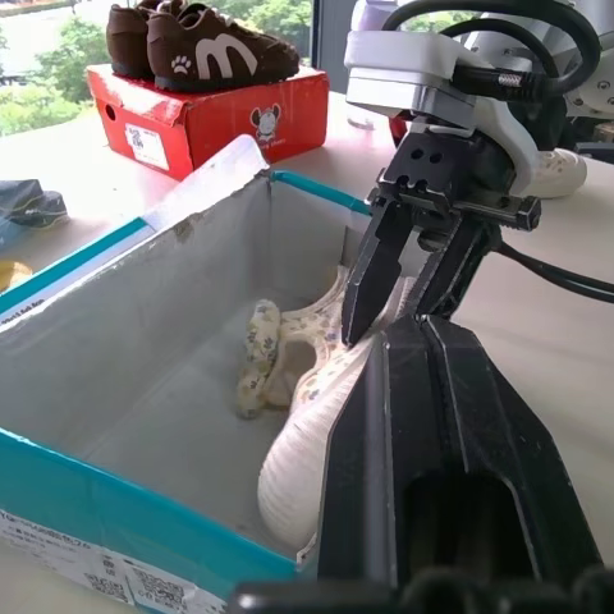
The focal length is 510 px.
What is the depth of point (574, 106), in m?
0.263
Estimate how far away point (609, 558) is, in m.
0.230
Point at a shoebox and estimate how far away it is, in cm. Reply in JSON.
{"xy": [169, 131], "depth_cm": 47.2}
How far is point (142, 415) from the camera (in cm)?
25.2
